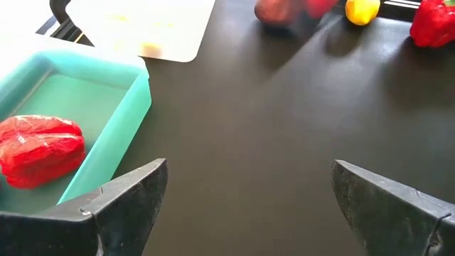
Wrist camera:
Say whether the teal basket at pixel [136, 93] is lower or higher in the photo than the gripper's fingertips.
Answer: Higher.
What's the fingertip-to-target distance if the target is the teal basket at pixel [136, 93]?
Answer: 20.6 cm.
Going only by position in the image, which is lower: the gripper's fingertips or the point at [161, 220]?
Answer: The point at [161, 220].
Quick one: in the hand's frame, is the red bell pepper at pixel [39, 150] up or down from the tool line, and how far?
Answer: 4.3 cm down.
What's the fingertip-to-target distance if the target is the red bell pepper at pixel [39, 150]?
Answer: 23.7 cm.
